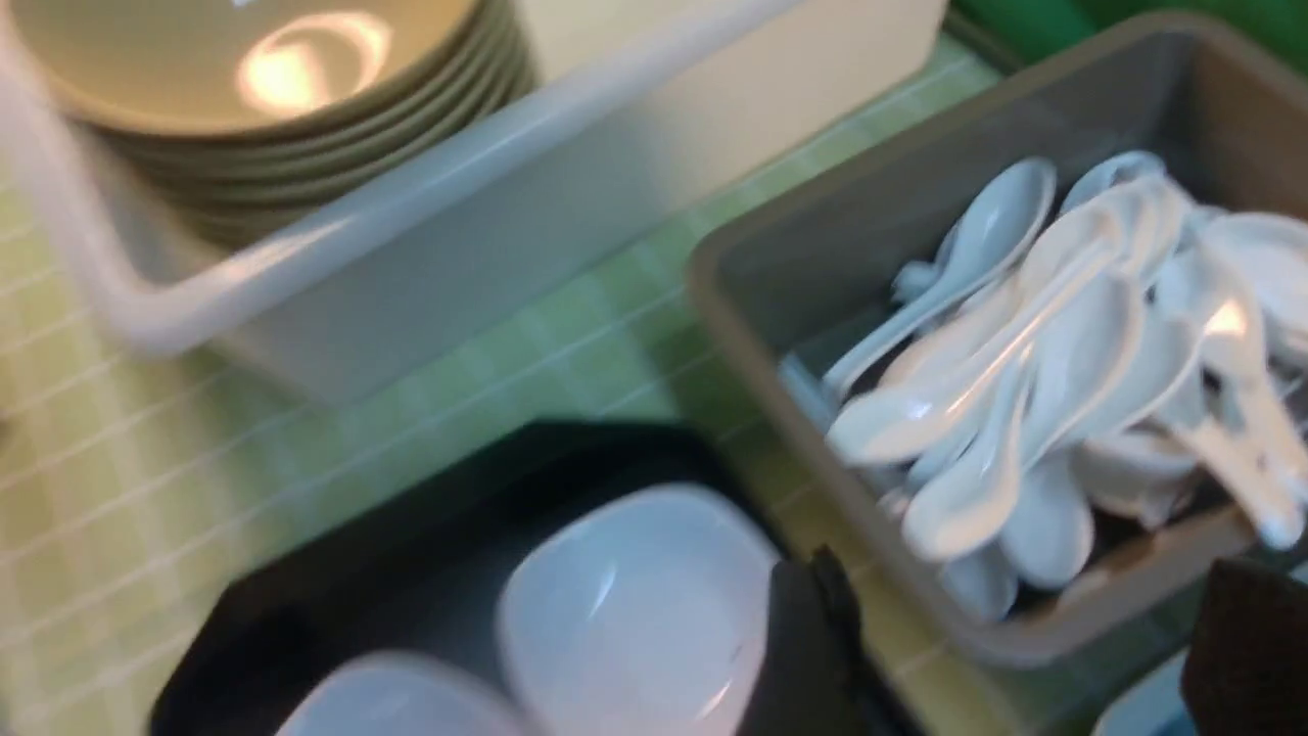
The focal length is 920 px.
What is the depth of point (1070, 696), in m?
0.387
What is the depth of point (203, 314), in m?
0.380
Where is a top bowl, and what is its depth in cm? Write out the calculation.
Position in the image: (206, 67)
Endpoints: (42, 69), (423, 69)
Size in the image = 423 − 42 = 381 px
Real size ≈ 17.3 cm
Depth = focal length × real size ÷ size in the image = 920 × 17.3 ÷ 381 = 41.8 cm
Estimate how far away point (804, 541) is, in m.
0.441
